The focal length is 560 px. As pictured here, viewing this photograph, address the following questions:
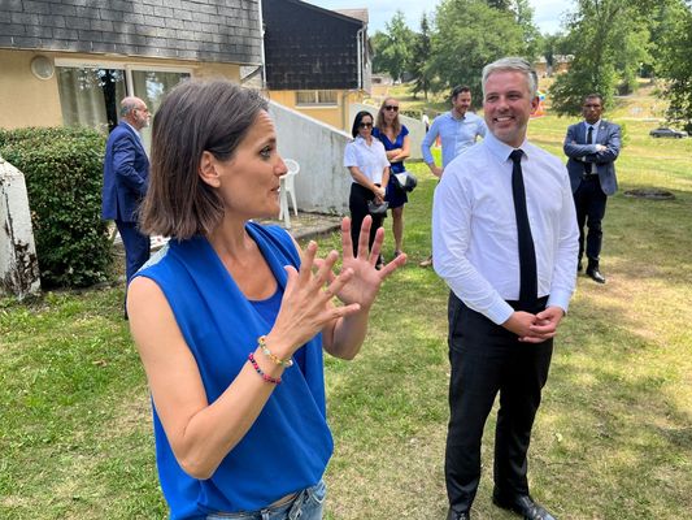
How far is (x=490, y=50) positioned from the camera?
179 feet

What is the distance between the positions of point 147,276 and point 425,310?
14.6 feet

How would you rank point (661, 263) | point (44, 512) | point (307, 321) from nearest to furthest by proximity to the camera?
point (307, 321), point (44, 512), point (661, 263)

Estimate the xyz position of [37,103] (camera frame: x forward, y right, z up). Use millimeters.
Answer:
(7357, -4018, 2036)

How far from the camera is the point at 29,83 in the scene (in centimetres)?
722

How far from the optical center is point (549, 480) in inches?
122

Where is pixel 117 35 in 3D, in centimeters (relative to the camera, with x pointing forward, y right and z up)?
(770, -312, 306)

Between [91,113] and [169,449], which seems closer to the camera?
[169,449]

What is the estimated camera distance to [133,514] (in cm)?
285

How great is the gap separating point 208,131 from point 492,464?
276 centimetres

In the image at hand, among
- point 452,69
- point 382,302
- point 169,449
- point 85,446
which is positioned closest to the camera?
point 169,449

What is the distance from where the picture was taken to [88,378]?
4.12 meters

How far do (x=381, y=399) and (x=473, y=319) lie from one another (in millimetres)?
1629

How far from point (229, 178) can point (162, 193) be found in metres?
0.15

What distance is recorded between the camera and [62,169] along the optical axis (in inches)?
219

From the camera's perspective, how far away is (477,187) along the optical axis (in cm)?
236

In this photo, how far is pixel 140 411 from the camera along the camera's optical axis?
3.77 meters

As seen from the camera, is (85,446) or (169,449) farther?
(85,446)

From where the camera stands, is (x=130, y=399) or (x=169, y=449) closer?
(x=169, y=449)

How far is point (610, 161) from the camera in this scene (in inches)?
238

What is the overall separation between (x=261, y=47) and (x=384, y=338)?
23.6 ft

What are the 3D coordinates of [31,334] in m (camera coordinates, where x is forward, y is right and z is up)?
(4.82, -2.68, -0.64)

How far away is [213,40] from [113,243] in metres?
4.15
